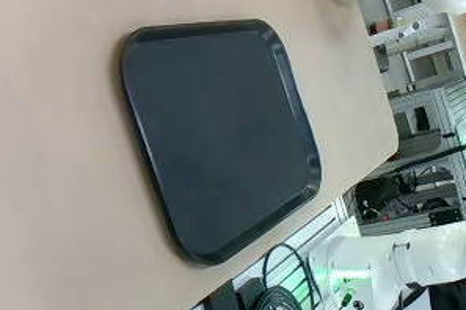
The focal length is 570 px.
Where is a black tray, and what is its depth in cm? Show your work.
Location: (211, 86)
Edge pixels: (190, 26), (258, 236)
Size in the image = sqrt((258 - 190)^2 + (236 - 26)^2) = 221 px
Real size ≈ 26.6 cm
Distance = focal length * real size / size in the image = 570 * 26.6 / 221 = 68.6 cm
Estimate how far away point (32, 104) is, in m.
0.457
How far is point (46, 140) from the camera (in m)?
0.465
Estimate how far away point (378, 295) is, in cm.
109.1
